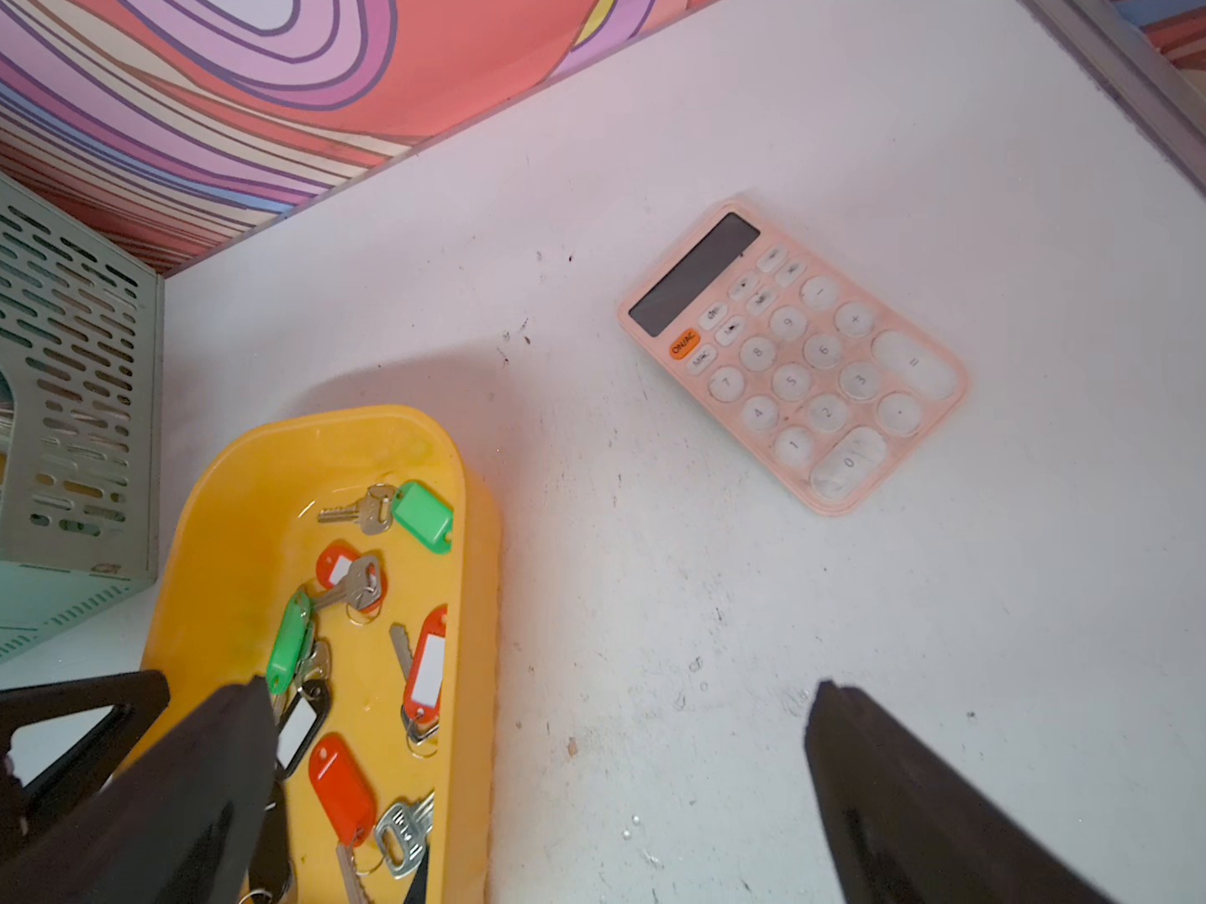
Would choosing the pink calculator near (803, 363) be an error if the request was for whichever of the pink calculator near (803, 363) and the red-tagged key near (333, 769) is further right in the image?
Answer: no
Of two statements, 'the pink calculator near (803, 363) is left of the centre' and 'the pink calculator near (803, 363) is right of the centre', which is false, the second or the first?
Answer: the first
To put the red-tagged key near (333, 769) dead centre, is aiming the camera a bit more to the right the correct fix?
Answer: no
